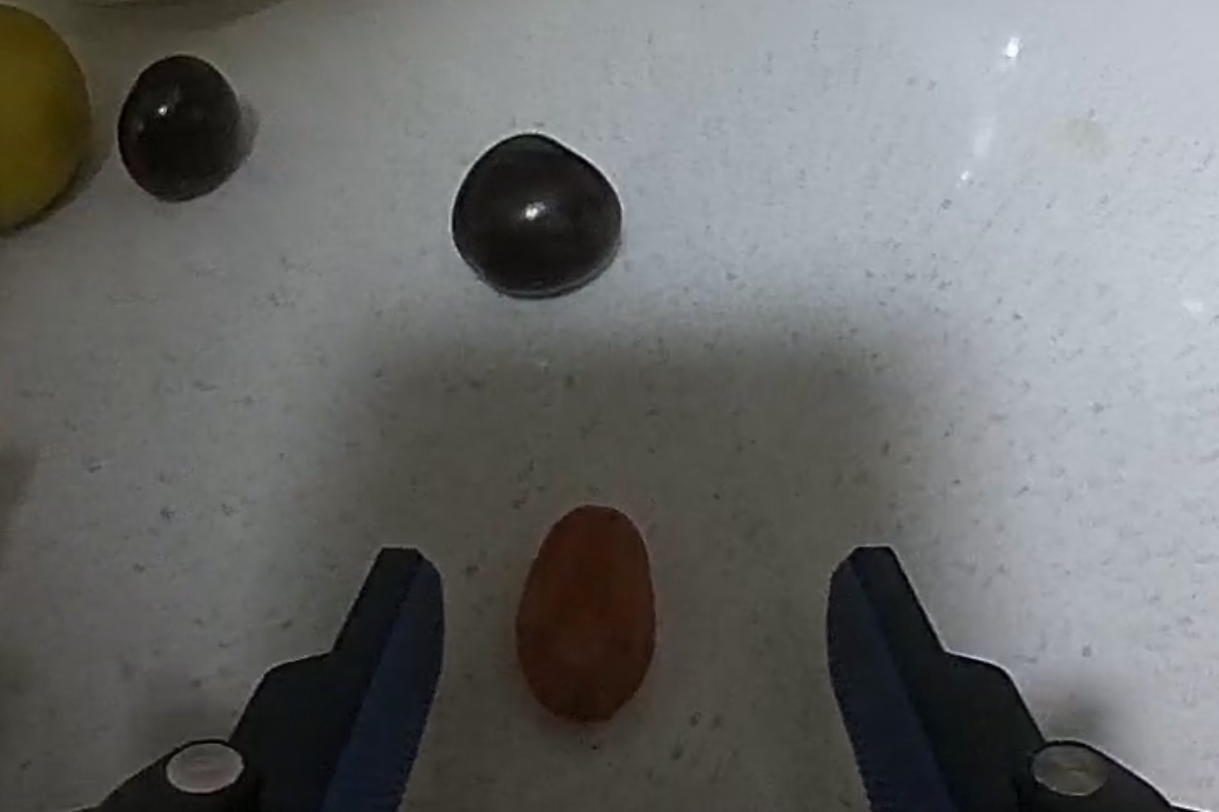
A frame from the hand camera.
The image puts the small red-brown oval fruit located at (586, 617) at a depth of 0.126 m.
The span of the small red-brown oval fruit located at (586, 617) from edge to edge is 0.018 m.
